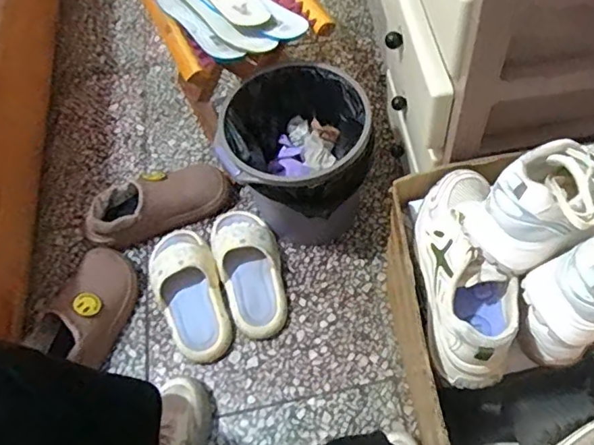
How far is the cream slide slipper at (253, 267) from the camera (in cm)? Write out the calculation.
Opposite edges: (232, 210), (271, 337)
Physical size across the view ≈ 22.9 cm
Apparent size = √((271 − 232)² + (337 − 210)²) = 133 px
Focal length ≈ 520 px
Depth = focal length × physical size ÷ apparent size = 520 × 22.9 ÷ 133 = 89.5 cm
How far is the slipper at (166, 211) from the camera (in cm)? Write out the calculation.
Opposite edges: (84, 232), (229, 179)
Physical size across the view ≈ 28.1 cm
Apparent size = √((229 − 84)² + (232 − 179)²) = 154 px
Depth = focal length × physical size ÷ apparent size = 520 × 28.1 ÷ 154 = 94.9 cm
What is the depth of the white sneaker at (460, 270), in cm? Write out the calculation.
Opposite edges: (450, 171), (484, 388)
Physical size across the view ≈ 25.1 cm
Apparent size = √((484 − 450)² + (388 − 171)²) = 220 px
Depth = focal length × physical size ÷ apparent size = 520 × 25.1 ÷ 220 = 59.3 cm
